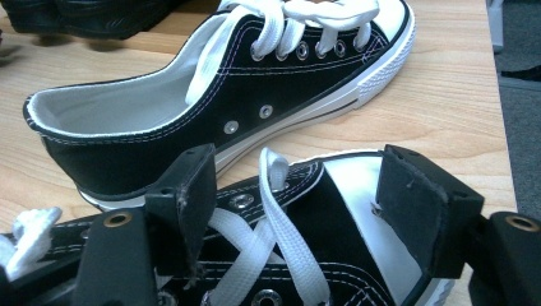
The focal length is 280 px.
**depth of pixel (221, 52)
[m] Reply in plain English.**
The distance from the camera to pixel (221, 52) is 0.131 meters.

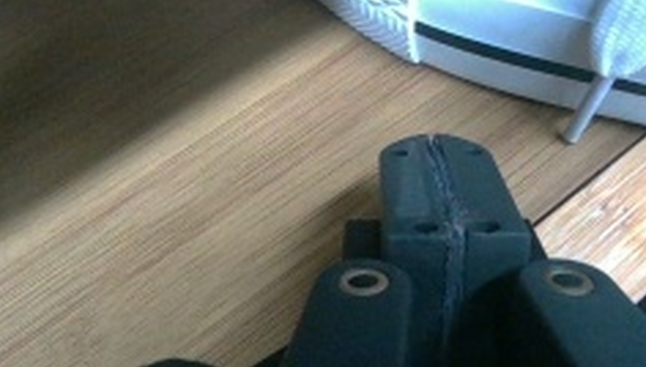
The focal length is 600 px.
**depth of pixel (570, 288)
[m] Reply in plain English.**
The distance from the camera to pixel (570, 288) is 0.068 meters.

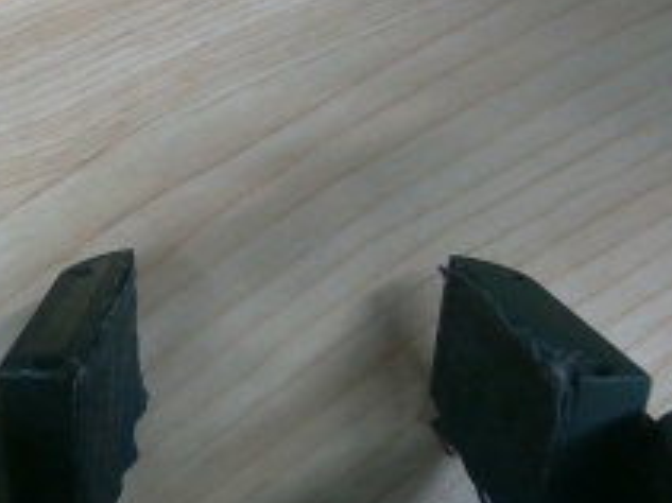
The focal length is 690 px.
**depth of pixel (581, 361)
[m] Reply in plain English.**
The distance from the camera to pixel (581, 361) is 0.069 meters.

